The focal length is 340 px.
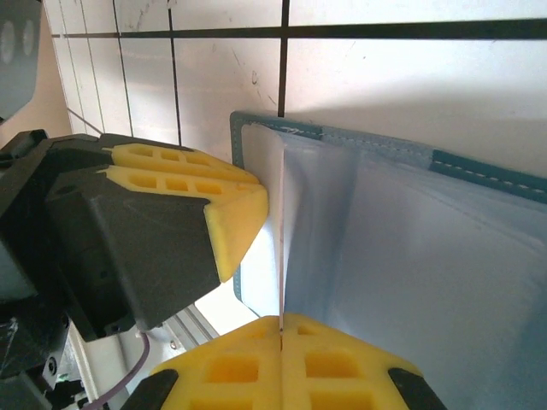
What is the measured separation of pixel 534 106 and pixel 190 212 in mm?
94

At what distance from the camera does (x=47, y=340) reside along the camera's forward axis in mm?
97

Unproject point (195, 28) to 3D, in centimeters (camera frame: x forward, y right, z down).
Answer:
(17.1, -4.0, -9.2)

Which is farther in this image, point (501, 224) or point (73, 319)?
point (73, 319)

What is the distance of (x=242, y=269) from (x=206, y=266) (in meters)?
0.07

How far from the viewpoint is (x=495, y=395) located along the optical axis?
0.299 feet

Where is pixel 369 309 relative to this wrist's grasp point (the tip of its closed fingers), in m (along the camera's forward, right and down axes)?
(0.025, 0.032, 0.001)

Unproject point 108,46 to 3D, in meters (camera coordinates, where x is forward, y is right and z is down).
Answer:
(0.287, -0.142, -0.139)

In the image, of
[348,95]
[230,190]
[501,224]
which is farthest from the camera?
[230,190]

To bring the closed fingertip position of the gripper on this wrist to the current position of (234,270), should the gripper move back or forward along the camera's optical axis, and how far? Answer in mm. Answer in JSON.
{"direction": "forward", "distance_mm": 36}

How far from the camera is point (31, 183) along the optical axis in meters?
0.10

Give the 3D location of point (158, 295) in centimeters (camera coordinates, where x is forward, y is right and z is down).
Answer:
(11.9, -4.1, 3.1)

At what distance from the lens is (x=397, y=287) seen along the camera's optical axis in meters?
0.11

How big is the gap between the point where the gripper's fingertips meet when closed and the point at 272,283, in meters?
0.08

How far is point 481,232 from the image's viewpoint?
0.273 feet

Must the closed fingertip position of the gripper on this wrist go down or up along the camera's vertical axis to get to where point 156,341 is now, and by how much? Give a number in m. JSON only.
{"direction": "down", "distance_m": 0.128}

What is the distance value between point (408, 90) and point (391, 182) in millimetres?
26

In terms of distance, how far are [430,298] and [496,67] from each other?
0.206ft

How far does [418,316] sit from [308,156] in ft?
0.21

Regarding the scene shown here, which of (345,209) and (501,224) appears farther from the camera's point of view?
(345,209)

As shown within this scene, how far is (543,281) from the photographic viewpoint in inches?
2.98

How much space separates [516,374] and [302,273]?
0.253 ft

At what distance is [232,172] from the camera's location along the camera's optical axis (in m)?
0.15

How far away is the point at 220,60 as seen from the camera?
16.0 centimetres

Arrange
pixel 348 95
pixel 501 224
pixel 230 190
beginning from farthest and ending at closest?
pixel 230 190
pixel 348 95
pixel 501 224

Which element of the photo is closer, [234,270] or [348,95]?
[348,95]

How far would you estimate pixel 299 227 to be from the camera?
0.14m
